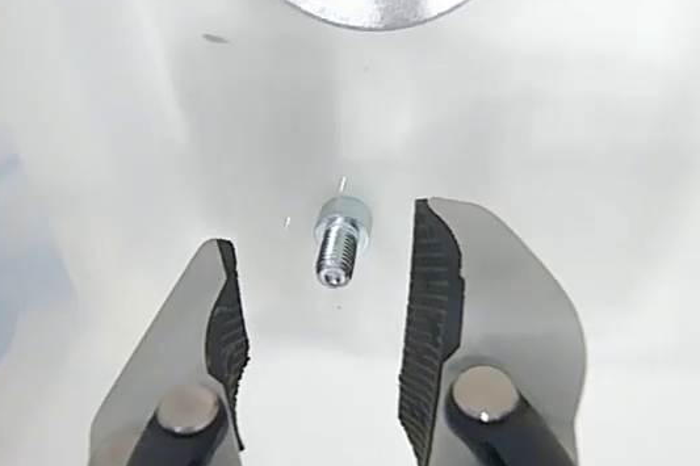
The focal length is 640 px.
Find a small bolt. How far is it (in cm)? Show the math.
Pixel: (339, 240)
Edges: (342, 194), (342, 286)
Size in pixels = 286 - 194 = 92 px
Actual size ≈ 2.1 cm
Depth = focal length * actual size / size in pixels = 640 * 2.1 / 92 = 14.6 cm
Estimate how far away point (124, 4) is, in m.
0.120
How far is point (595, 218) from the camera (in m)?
0.139
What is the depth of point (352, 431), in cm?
20.0
